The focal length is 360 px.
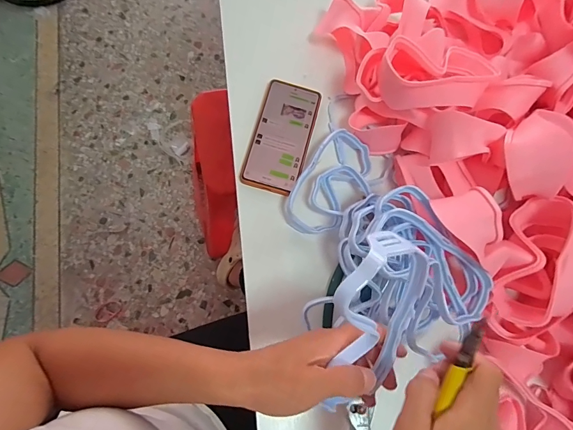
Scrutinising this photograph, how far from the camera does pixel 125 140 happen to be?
131.5 centimetres

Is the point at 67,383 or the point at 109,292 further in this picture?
the point at 109,292

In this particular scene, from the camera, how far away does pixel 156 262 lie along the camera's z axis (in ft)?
3.98

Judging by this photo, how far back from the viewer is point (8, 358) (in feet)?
0.96

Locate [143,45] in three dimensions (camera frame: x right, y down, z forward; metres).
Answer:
(-0.564, -0.668, 1.438)

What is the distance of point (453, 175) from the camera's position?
1.494ft

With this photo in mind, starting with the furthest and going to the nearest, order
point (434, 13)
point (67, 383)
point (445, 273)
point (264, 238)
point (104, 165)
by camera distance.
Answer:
point (104, 165) > point (434, 13) > point (264, 238) > point (445, 273) > point (67, 383)

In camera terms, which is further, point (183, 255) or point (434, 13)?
point (183, 255)

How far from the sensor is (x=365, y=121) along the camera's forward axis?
50.9cm

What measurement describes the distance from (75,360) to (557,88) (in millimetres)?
602

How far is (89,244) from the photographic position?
1.20m

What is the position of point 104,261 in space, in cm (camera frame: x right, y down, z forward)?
(-59.6, 15.3, 119.1)

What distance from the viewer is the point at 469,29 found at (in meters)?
0.56

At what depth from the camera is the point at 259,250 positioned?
18.41 inches

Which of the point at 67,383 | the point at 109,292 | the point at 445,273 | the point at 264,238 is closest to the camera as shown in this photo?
the point at 67,383

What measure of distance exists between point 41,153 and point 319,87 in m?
1.14

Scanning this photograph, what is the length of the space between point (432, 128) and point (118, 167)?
117.0 cm

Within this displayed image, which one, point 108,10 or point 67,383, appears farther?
point 108,10

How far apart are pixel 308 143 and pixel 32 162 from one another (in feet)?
3.86

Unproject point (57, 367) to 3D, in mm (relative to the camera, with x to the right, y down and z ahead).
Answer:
(-194, 130, 309)

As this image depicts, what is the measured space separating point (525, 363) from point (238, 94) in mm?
507

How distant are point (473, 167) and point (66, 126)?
136.0 centimetres

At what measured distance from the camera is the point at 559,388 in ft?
1.49
